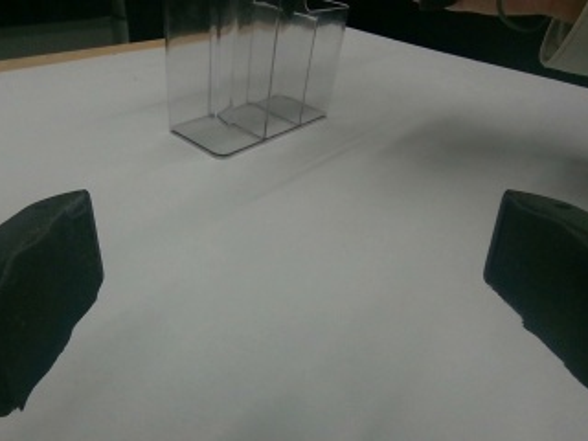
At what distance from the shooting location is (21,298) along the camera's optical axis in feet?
0.197

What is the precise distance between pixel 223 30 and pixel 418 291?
0.185 meters

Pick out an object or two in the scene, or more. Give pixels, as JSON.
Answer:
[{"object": "clear divided box", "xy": [252, 74]}]

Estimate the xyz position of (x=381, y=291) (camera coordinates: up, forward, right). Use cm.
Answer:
(-3.3, 18.9, 4.0)

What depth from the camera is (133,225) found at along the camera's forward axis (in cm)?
20.0

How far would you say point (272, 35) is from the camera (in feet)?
0.806

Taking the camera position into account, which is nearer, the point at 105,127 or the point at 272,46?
the point at 272,46

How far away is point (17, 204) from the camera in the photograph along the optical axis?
20.0 centimetres

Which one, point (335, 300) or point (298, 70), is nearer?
point (335, 300)

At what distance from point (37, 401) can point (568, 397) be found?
191 mm

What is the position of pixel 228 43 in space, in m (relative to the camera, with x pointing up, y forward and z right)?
(0.109, 0.242, -0.040)

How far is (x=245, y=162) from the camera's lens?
26.7 cm

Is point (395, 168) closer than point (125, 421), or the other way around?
point (125, 421)

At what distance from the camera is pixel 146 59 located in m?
0.414

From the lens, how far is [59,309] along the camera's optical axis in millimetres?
70

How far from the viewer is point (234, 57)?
24.6 cm

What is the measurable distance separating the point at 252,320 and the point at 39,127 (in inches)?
8.76

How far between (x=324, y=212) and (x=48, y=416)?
16.3 cm
